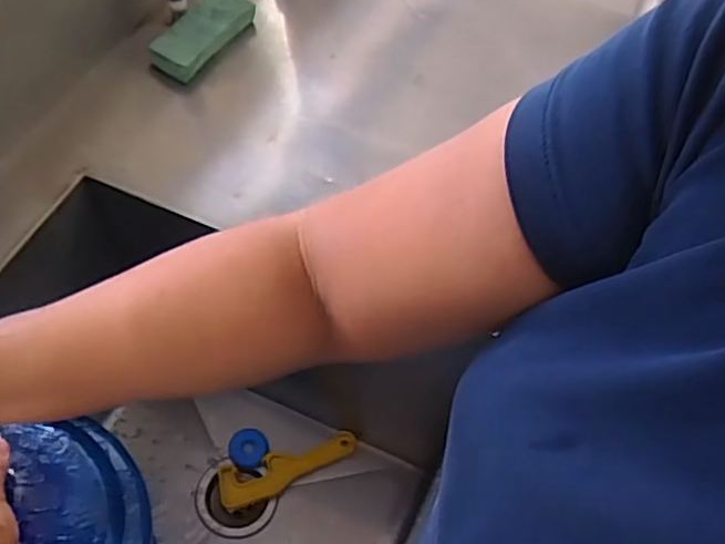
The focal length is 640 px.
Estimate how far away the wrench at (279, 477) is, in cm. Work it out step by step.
Edge pixels: (218, 490), (357, 444)
True size parallel to the image plane ≈ 21.0 cm
Size in pixels = √((357 - 218)² + (490 - 444)²) = 146 px
Distance from the camera = focal length · true size / size in pixels = 640 · 21.0 / 146 = 92.1 cm
